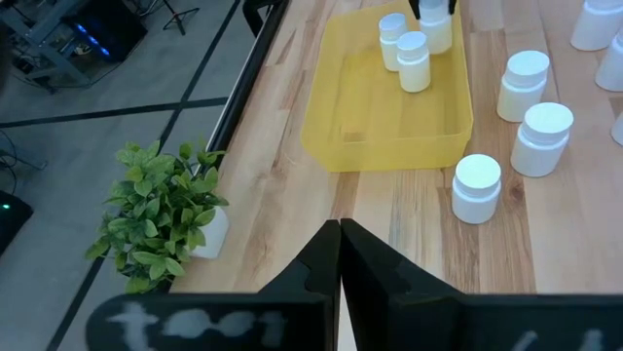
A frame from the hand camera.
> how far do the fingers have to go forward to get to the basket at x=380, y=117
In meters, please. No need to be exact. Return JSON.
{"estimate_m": 0.34}
